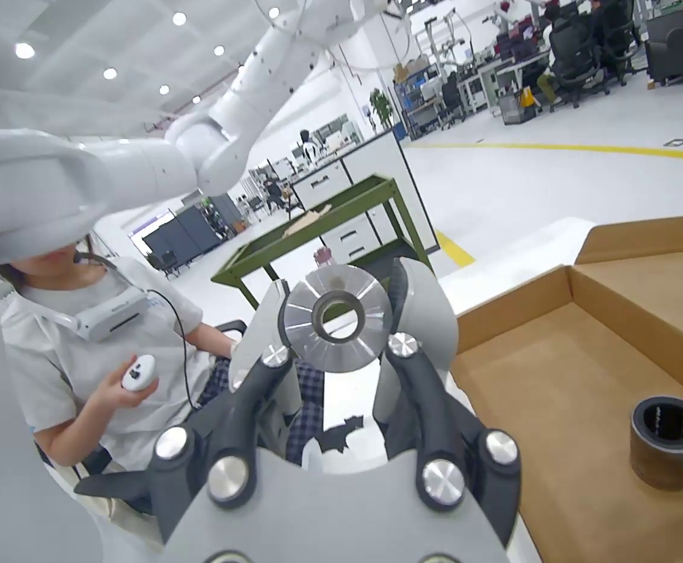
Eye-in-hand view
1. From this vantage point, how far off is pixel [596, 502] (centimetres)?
The distance between the lens and pixel [596, 502] is 22.9 cm.
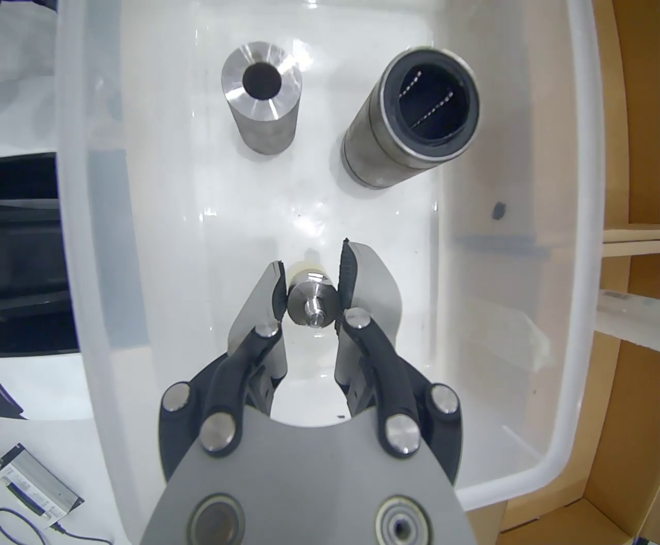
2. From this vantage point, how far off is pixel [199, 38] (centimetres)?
The distance between the lens and pixel [199, 38] is 15.2 cm.
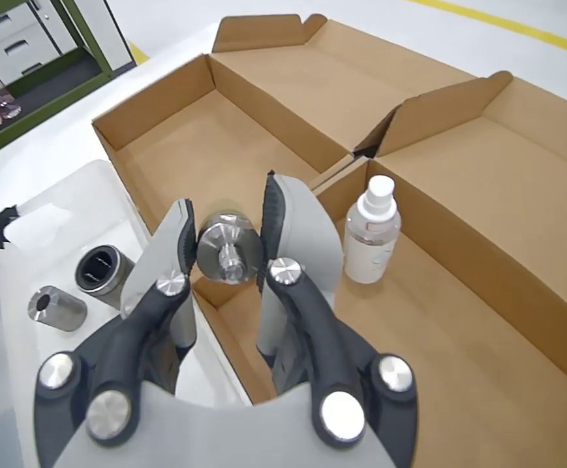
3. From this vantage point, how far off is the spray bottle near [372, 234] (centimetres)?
The distance between the lens and the spray bottle near [372, 234] is 23.7 cm.
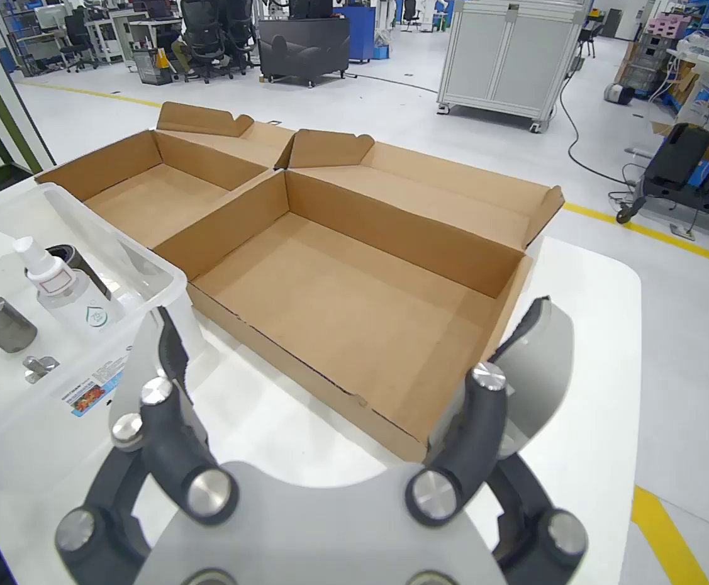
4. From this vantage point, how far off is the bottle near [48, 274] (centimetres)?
The distance between the lens and the bottle near [48, 274] is 20.4 cm.
